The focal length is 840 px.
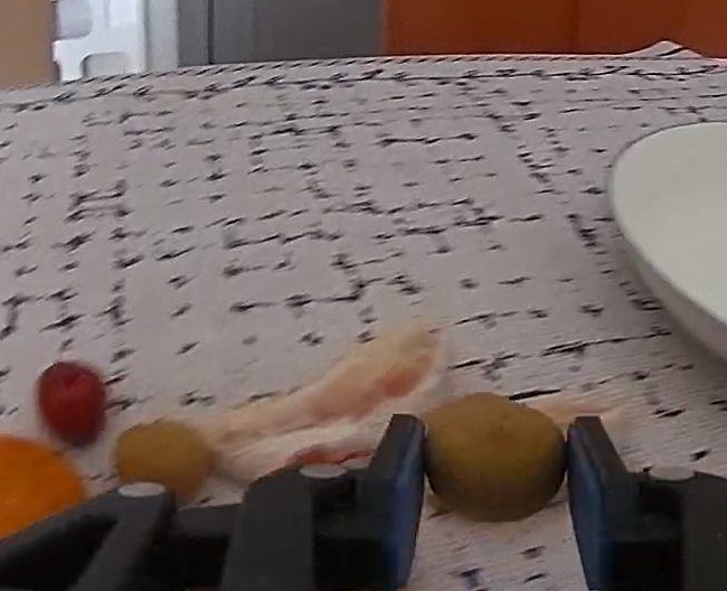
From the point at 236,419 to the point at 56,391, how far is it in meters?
0.056

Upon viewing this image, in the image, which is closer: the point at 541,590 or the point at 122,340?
the point at 541,590

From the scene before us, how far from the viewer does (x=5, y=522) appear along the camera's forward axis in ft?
0.626

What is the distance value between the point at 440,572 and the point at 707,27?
0.769 m

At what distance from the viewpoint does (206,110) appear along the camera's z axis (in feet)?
1.457

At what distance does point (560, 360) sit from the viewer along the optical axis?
0.953 feet

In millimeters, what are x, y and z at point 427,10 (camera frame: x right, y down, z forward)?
(51, -242, 680)

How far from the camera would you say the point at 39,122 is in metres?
0.423

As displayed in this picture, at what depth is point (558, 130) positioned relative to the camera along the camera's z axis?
16.89 inches

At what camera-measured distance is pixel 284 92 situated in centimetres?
46.5

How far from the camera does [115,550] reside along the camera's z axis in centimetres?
8.6

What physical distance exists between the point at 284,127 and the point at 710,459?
27.3cm

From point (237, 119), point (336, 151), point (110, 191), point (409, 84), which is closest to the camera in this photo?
point (110, 191)

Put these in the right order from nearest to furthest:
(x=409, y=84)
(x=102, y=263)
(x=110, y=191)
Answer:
(x=102, y=263), (x=110, y=191), (x=409, y=84)

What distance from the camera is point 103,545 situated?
0.087 m

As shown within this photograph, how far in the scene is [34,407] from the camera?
25.6cm

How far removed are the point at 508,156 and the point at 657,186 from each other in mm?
89

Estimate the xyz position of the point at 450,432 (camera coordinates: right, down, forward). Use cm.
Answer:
(1.5, 2.4, 14.2)

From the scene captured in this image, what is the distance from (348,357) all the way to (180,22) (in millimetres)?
1513

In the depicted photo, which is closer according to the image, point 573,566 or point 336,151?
point 573,566

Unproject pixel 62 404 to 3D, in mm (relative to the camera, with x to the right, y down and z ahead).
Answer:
(-91, 33, 237)

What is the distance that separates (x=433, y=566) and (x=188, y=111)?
30.1 centimetres

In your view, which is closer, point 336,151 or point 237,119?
point 336,151
